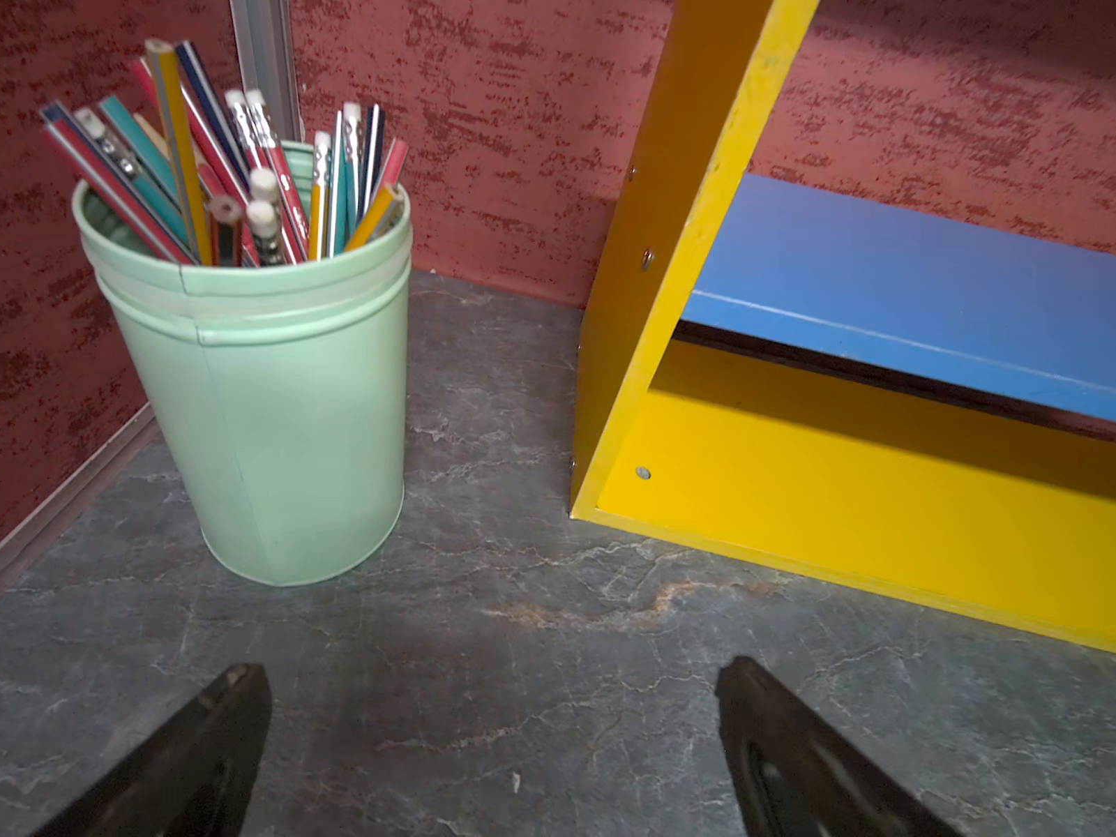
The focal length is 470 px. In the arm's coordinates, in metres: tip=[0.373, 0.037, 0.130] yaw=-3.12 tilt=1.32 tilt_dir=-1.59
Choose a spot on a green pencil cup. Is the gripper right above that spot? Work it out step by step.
Green pencil cup: pixel (291, 406)
Spot straight below the gripper: (439, 824)
Error right in the picture ≈ -0.066 m
Error up in the picture ≈ 0.084 m
Picture right, in the arm's axes = (cos(yaw), sin(yaw)) = (cos(-3.12), sin(-3.12)) = (-1.000, -0.022)
Picture up, in the arm's axes = (-sin(yaw), cos(yaw)) = (0.022, -1.000)
Move = error right × picture right + error up × picture up = -0.066 × (-1.000, -0.022) + 0.084 × (0.022, -1.000) = (0.068, -0.083) m
Goal = tip + move = (0.373, 0.037) + (0.068, -0.083) = (0.441, -0.046) m
Length of the move = √(0.068² + (-0.083)²) = 0.107 m
Lined up (within 0.02 m)? 0.107 ≥ 0.02, so no
